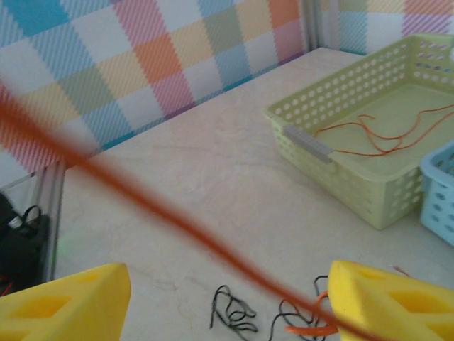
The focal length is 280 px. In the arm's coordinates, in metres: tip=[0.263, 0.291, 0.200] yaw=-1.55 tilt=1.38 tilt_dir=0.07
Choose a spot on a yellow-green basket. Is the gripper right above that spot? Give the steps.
Yellow-green basket: at (355, 192)
Where the gripper would land: below the picture
Error right in the picture ≈ 0.101 m
Error up in the picture ≈ 0.164 m
Picture right, in the arm's axes = (cos(yaw), sin(yaw)) = (cos(-1.55), sin(-1.55)) = (0.021, -1.000)
Picture up, in the arm's axes = (-sin(yaw), cos(yaw)) = (1.000, 0.021)
Move = error right · picture right + error up · picture up = 0.101 · (0.021, -1.000) + 0.164 · (1.000, 0.021) = (0.166, -0.098) m
Goal = tip + move = (0.263, 0.291) + (0.166, -0.098) = (0.429, 0.193) m
Distance to move = √(0.166² + (-0.098)²) = 0.193 m
Lined up (within 0.02 m)? 0.193 ≥ 0.02, so no
